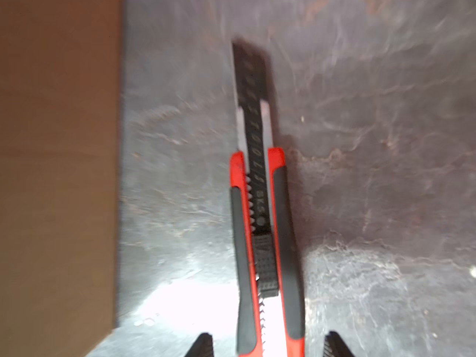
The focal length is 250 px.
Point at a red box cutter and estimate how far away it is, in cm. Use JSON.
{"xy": [270, 317], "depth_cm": 14.0}
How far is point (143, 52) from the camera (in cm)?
14.0
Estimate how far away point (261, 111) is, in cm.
13.2
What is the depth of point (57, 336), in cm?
12.2
